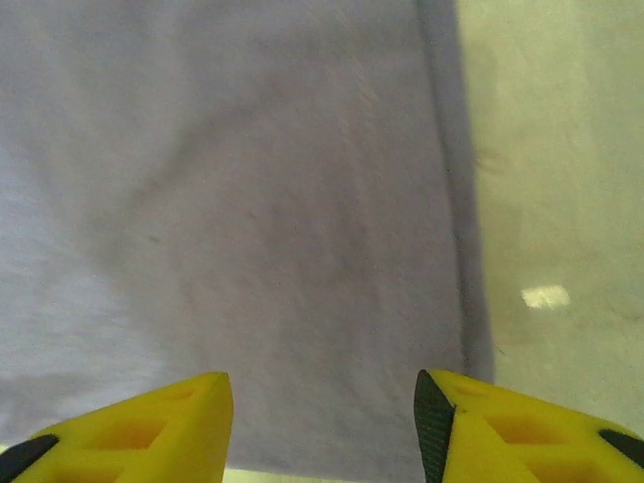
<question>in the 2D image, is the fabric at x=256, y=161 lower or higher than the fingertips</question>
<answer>In the 2D image, the fabric at x=256, y=161 appears higher than the fingertips.</answer>
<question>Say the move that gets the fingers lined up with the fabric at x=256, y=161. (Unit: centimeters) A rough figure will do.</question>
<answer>2 cm left and 4 cm up should do it.</answer>
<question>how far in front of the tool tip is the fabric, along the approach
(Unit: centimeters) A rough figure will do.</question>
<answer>Approximately 4 cm.</answer>
